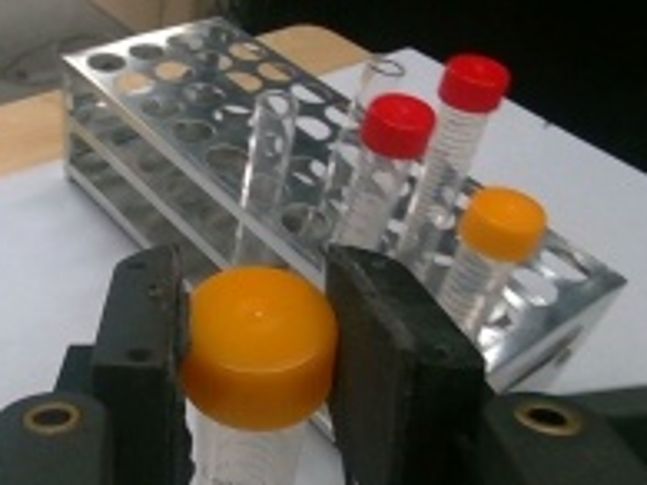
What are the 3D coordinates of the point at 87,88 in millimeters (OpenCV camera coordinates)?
(-111, -73, 331)

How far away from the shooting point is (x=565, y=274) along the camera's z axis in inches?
11.24

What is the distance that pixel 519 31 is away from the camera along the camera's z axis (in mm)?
1226

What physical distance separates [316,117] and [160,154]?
73mm

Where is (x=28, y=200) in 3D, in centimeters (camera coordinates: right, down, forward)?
(-15.5, -2.3, 36.1)

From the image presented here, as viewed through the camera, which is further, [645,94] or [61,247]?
[645,94]

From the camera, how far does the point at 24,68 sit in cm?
183.8

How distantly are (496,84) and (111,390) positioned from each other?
208 mm

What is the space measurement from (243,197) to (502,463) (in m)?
0.222

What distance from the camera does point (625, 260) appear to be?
17.22 inches

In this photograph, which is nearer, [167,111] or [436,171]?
[436,171]

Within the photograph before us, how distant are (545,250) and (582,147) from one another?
0.258m

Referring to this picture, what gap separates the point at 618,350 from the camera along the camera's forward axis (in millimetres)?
376

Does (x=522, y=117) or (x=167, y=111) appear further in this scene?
(x=522, y=117)

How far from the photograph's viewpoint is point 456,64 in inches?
10.12

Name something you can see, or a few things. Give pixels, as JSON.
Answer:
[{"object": "clear plastic centrifuge tube", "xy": [240, 473]}]

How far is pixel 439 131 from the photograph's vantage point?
267mm

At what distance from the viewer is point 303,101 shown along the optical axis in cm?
35.0
